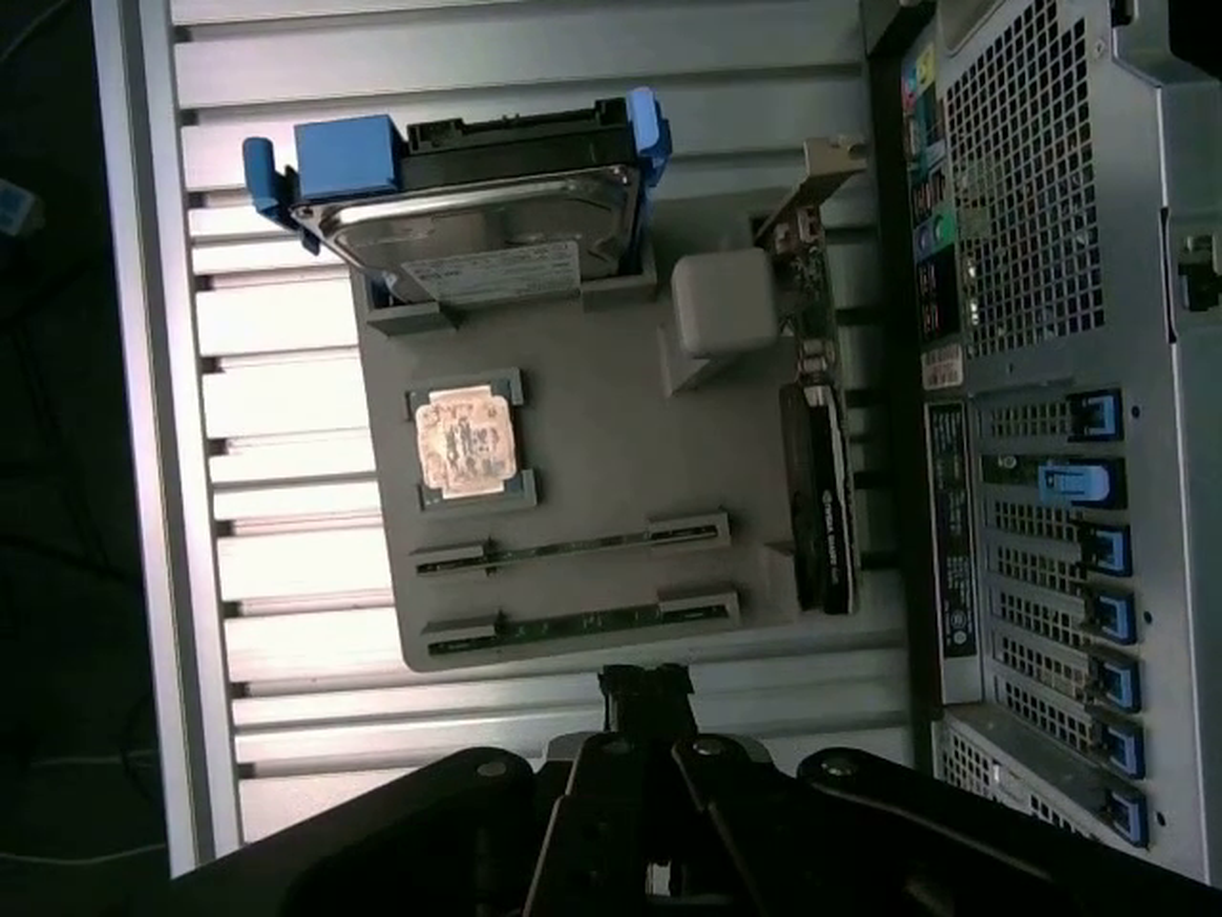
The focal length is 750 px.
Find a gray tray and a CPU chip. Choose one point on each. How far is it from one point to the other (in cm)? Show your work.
Gray tray: at (611, 440), depth ≈ 35.6 cm
CPU chip: at (464, 444), depth ≈ 34.3 cm
Gap across the image ≈ 6.7 cm
Depth gap = 35.6 - 34.3 = 1.3 cm
Straight-line distance = √(gap across the image² + depth gap²) = √(6.7² + 1.3²) = 6.8 cm
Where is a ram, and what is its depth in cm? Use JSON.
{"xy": [571, 547], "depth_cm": 35.2}
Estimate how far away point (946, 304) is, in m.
0.32
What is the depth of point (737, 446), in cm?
35.6
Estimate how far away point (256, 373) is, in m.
0.36
